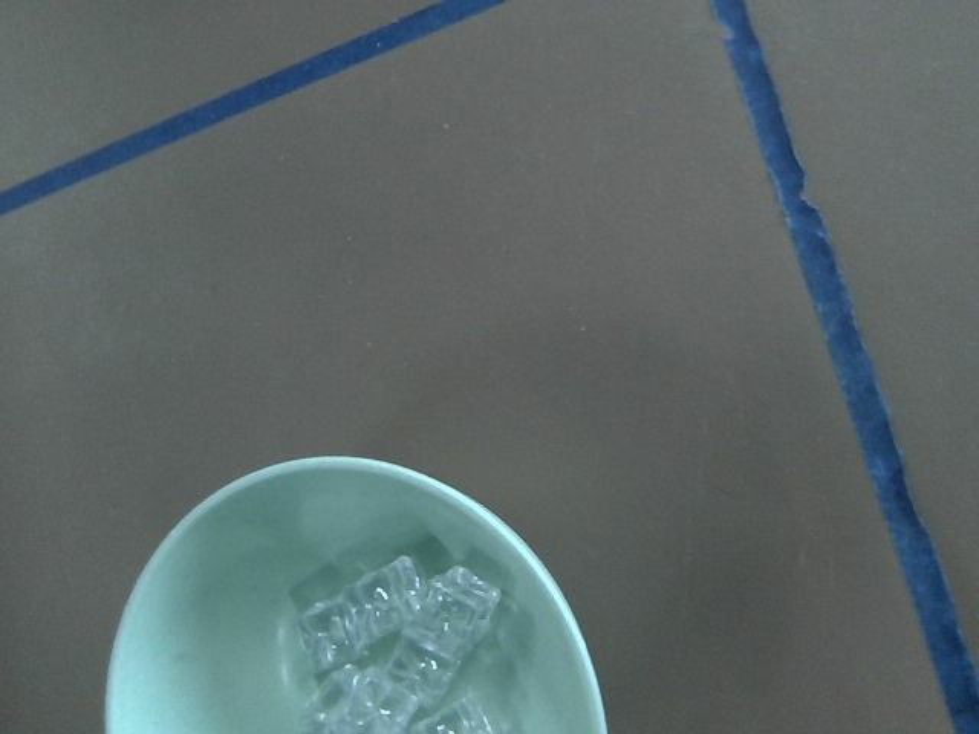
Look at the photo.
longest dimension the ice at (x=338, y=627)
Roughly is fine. 43mm
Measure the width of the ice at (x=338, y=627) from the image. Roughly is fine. 19mm
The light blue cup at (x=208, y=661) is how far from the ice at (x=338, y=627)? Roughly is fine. 39mm
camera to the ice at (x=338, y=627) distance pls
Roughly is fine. 226mm
